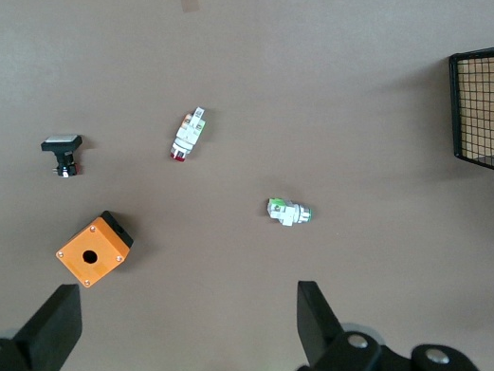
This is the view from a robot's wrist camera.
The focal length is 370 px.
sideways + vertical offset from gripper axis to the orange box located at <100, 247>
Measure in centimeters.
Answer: left by 15.4, then down by 10.7
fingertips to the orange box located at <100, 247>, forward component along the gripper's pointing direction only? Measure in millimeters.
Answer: 357
